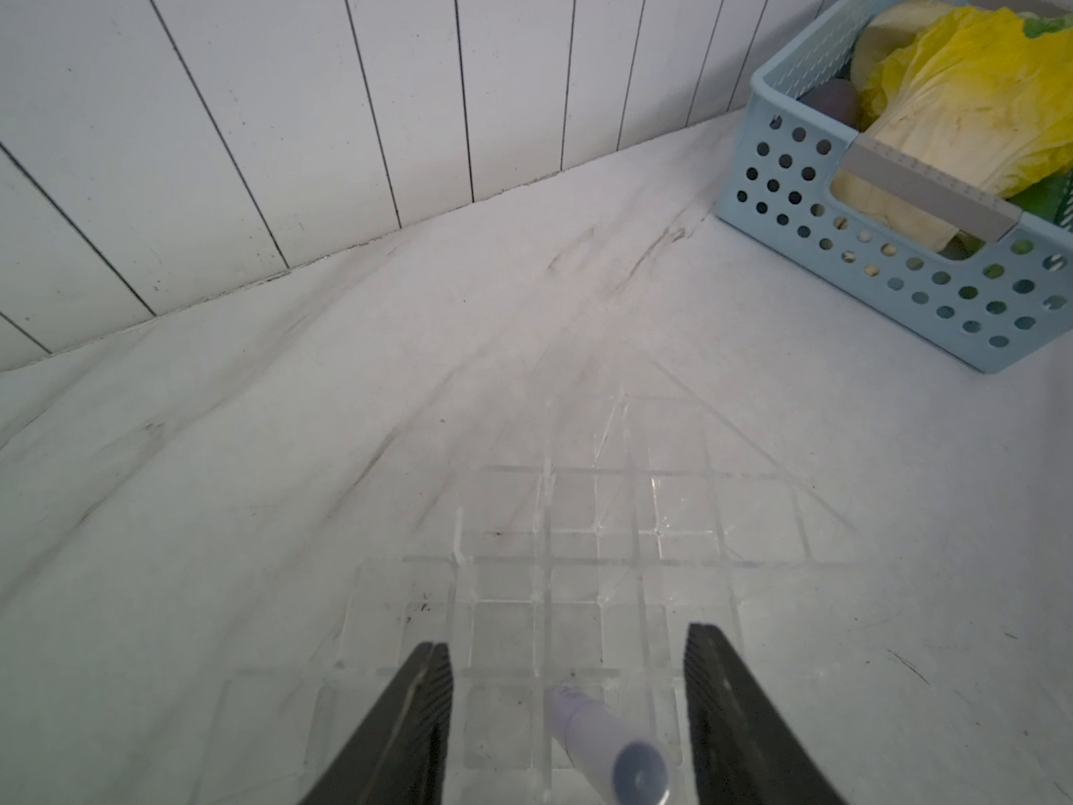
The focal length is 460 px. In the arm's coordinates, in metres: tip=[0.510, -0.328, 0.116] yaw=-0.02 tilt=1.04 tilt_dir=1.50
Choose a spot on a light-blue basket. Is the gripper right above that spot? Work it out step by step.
Light-blue basket: at (1047, 277)
Going straight down, the gripper lands at: (518, 682)
Gap right in the picture ≈ 0.236 m
Gap up in the picture ≈ 0.149 m
Picture right, in the arm's axes = (cos(yaw), sin(yaw)) = (cos(-0.02), sin(-0.02)) = (1.000, -0.020)
Picture up, in the arm's axes = (-sin(yaw), cos(yaw)) = (0.020, 1.000)
Move = gap right × picture right + gap up × picture up = 0.236 × (1.000, -0.020) + 0.149 × (0.020, 1.000) = (0.239, 0.144) m
Goal = tip + move = (0.510, -0.328) + (0.239, 0.144) = (0.749, -0.184) m
Distance to move = √(0.239² + 0.144²) = 0.279 m
Lined up (within 0.02 m)? 0.279 ≥ 0.02, so no
